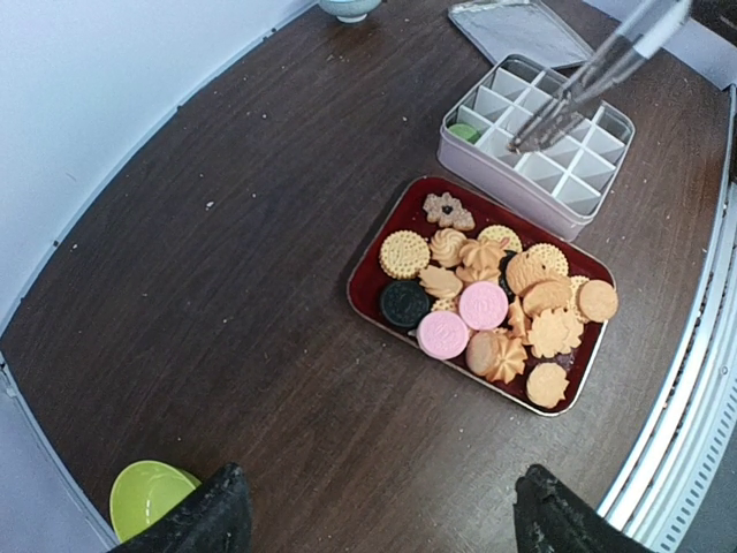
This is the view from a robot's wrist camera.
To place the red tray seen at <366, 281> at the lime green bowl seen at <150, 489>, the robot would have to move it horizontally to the left in the image.
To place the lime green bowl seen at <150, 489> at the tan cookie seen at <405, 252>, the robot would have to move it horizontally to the right in the image.
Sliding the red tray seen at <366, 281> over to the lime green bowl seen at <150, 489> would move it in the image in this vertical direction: down.
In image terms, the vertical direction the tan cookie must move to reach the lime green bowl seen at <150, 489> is down.
